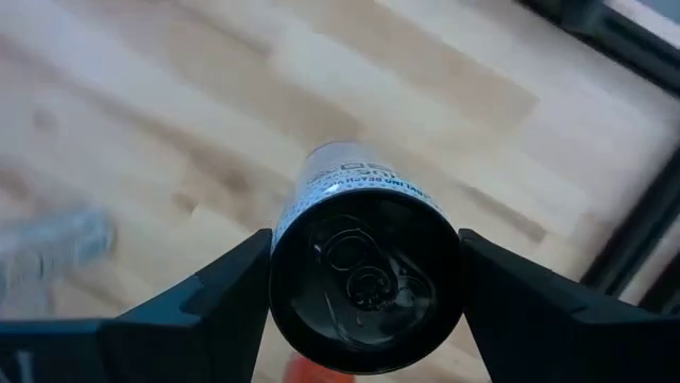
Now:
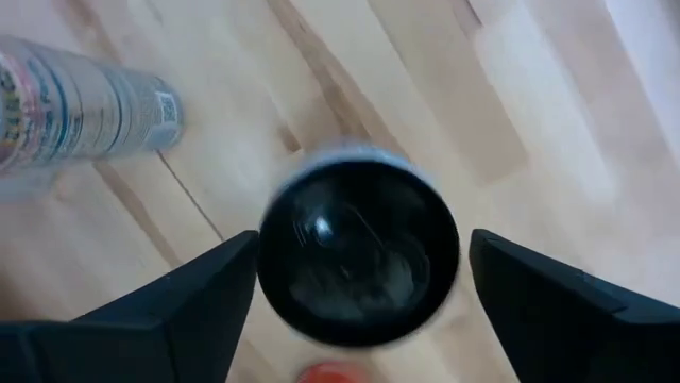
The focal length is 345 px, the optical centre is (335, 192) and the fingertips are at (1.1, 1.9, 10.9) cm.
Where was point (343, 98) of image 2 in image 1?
[205, 154]
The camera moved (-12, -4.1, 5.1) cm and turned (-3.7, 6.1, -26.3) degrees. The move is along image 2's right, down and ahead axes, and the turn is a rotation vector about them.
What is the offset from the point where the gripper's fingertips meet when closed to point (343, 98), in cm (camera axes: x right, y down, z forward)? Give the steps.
Match in image 1: (205, 154)
Lens distortion: small
With the camera's turn undone = (205, 154) rotated by (3.7, -6.1, 26.3) degrees = (198, 64)
Parallax in x = 198 - 343 = -145 px
Pixels from centre = 198 - 335 = -137 px
Depth = (focal length · move right - pixels from centre · move ahead) / parallax = (345 · (-12) - (-137) · 5.1) / (-145) = (-4140 - (-698.7)) / (-145) = -3441.3 / (-145) = 23.7 cm
Right of the camera = (x - centre x) · depth / focal length = (343 - 335) · 23.7 / 345 = 0.5 cm
Down from the camera = (y - centre y) · depth / focal length = (98 - 192) · 23.7 / 345 = -6.5 cm
From the fingertips = (right, down, depth) - fingertips = (0.5, -6.5, 23.7) - (1.1, 1.9, 10.9) = (-0.6, -8.4, 12.8) cm
Between the fingers? no
